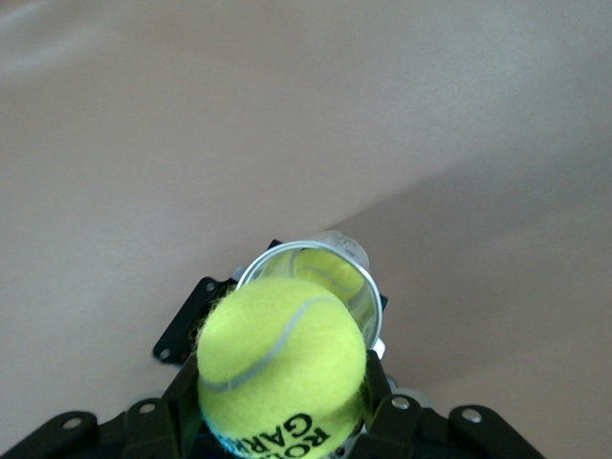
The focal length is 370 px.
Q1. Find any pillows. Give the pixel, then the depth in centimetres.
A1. I can't find the pillows in this picture.

Q2. Find a ball and give the pixel.
A2. (x=282, y=368)

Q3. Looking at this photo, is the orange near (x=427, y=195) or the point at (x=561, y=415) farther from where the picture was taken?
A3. I can't spot any orange.

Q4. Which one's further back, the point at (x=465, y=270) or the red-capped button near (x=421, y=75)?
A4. I can't see the red-capped button here.

Q5. Looking at this photo, what's the depth of the point at (x=237, y=213) (centimetres)?
A5. The distance from the camera to the point at (x=237, y=213) comes out to 39.0 centimeters.

